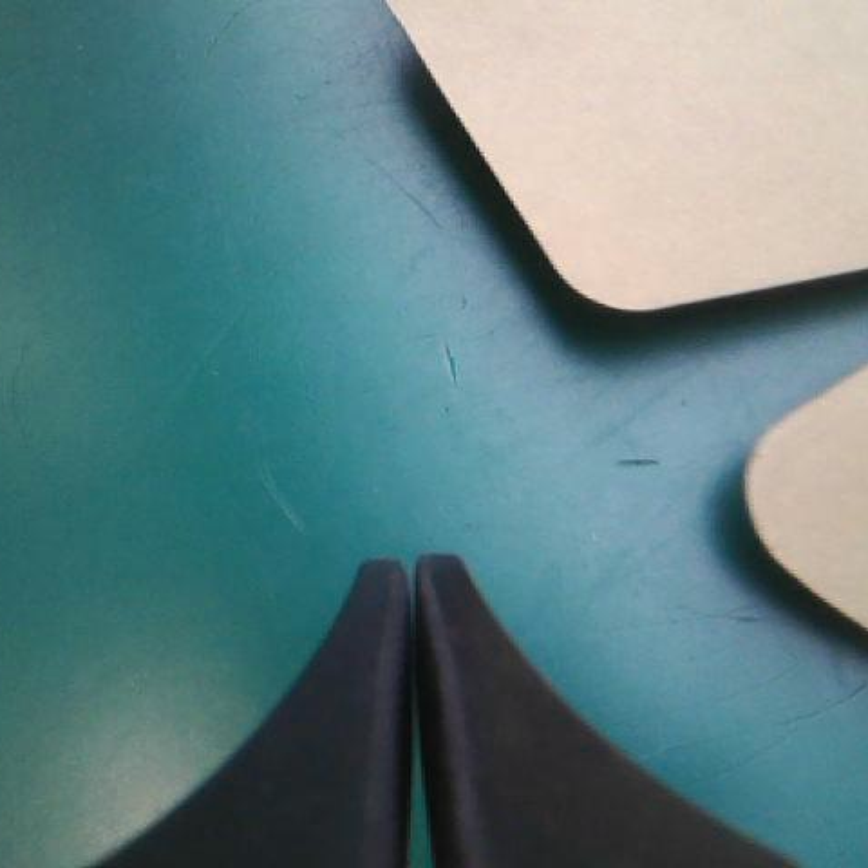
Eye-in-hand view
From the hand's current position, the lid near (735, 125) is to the right.
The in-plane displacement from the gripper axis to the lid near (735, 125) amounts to 3.4 inches to the right and 2.1 inches up.
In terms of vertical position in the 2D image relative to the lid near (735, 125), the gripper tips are further down.
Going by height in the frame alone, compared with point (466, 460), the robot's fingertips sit lower.
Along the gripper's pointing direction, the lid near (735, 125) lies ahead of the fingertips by 5.6 inches.
